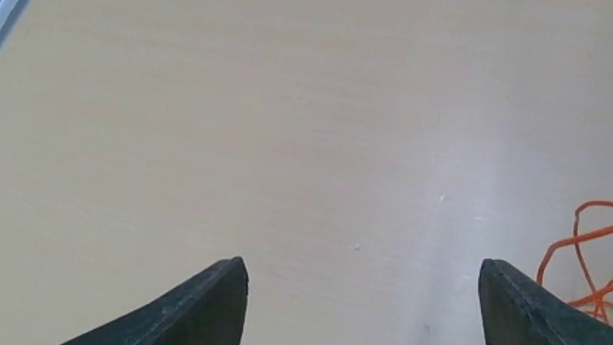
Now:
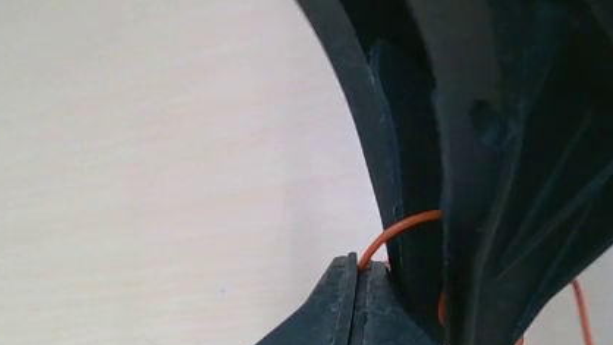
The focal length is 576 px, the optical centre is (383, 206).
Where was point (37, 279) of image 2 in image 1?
[179, 177]
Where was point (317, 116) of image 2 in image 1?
[496, 130]
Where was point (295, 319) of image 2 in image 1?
on the gripper
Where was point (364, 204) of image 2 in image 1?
[518, 223]
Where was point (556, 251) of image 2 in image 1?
moved
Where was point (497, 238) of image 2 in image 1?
moved
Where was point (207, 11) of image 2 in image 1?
[418, 1]
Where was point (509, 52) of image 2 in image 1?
out of view
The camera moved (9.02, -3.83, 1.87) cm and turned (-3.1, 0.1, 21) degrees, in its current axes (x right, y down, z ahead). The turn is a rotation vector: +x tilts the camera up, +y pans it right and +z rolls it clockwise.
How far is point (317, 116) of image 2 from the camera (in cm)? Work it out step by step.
In image 1: (496, 130)
Lens distortion: small
Without the rotation = (496, 130) rotated by (3.1, -0.1, -21) degrees = (455, 63)
Parallax in x = 455 - 317 = 138 px
Pixels from centre = 455 - 383 = 72 px
Depth = (focal length * move right - pixels from centre * move ahead) / parallax = (576 * 9.02 - 72 * 1.87) / 138 = (5195.52 - 134.64) / 138 = 5060.88 / 138 = 36.7 cm
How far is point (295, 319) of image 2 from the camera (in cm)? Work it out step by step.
In image 1: it moves with the camera, so can't triangulate
Depth by eye ≈ 10.1 cm
